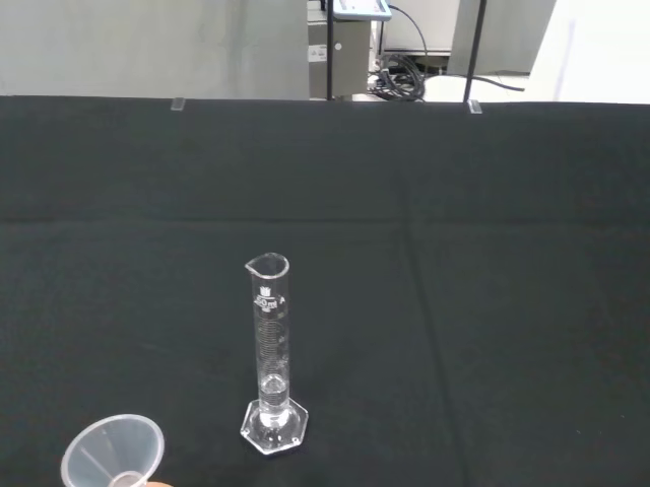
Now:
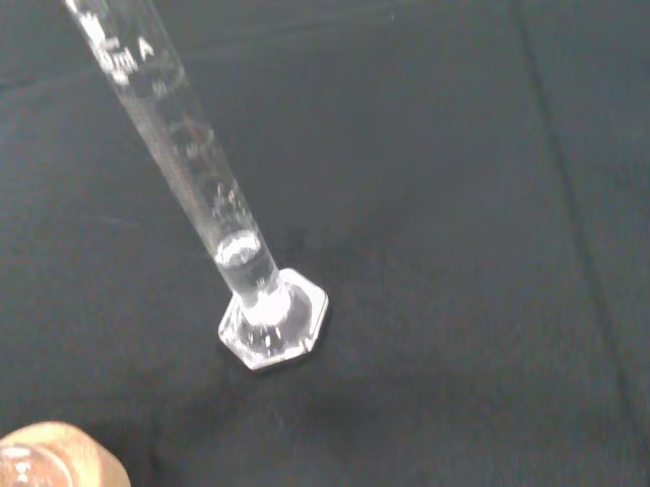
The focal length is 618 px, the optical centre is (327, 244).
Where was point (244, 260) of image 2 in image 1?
[278, 391]
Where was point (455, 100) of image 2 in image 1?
[377, 294]
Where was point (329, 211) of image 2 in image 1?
[304, 357]
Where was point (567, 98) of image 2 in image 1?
[440, 306]
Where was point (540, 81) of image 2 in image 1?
[426, 291]
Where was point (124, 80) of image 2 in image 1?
[268, 311]
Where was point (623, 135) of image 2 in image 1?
[468, 335]
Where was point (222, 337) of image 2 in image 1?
[243, 433]
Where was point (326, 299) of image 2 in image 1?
[307, 415]
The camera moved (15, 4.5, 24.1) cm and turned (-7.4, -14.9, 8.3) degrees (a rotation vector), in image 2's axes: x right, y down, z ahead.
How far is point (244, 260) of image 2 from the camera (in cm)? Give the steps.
Match in image 1: (278, 391)
Lens distortion: small
Without the rotation = (278, 391) rotated by (7.4, 14.9, -8.3) degrees = (455, 304)
Disparity in x = 455 - 244 = 211 px
Pixels from centre = 455 - 327 = 128 px
Depth = (focal length · move right - pixels from centre · move ahead) / disparity = (618 · 15 - 128 · 24.1) / 211 = (9270 - 3084.8) / 211 = 6185.2 / 211 = 29.3 cm
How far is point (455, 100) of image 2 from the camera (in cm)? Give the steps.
Match in image 1: (377, 294)
Lens distortion: small
Without the rotation = (377, 294) rotated by (7.4, 14.9, -8.3) degrees = (547, 194)
Disparity in y = 194 - 100 = 94 px
Pixels from centre = 194 - 244 = -50 px
Depth = (focal length · move down - pixels from centre · move ahead) / disparity = (618 · 4.5 - (-50) · 24.1) / 94 = (2781 - (-1205)) / 94 = 3986 / 94 = 42.4 cm
